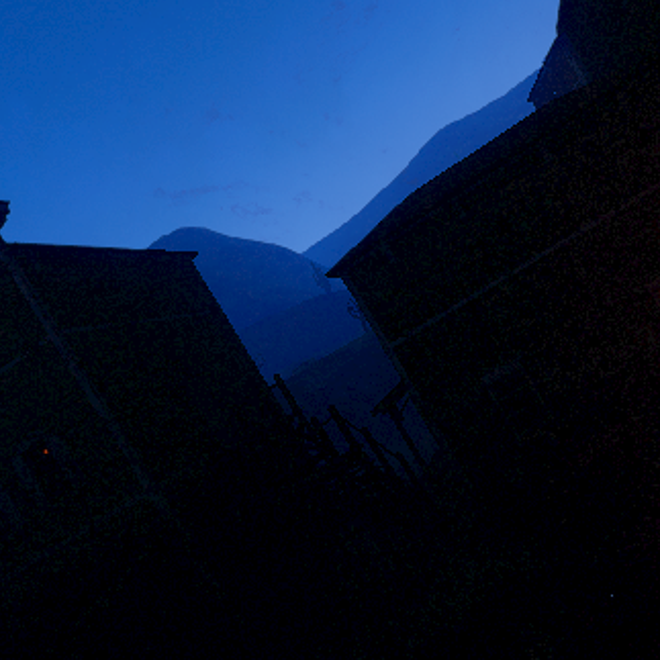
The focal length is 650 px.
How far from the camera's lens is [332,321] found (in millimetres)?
73749

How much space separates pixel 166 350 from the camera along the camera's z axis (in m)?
18.4

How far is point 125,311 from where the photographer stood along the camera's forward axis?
1783 cm

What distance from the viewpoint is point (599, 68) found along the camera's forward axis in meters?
19.9

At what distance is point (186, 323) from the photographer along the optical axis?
66.2 feet

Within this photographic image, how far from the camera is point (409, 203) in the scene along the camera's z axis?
15627mm

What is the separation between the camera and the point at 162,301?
1972 cm

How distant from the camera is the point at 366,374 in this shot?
1695 inches

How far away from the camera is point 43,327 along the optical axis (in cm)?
1512
